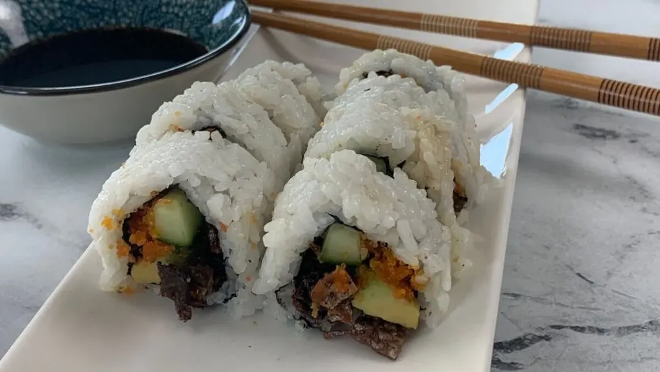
How far off is point (439, 84) from whoever took this picture (mm)? Digits only.
284

Please report the distance between the lens and point (150, 169). I need it in mm. Digits only.
235

does the sushi roll at (357, 253) sit further than 500mm away from the lens
no

Point (645, 254) is how far from the camera (mm)? Digits only.
271

Let me check the distance from point (645, 254) to the sushi roll at (357, 253). I need it in mm. Digits only.
90

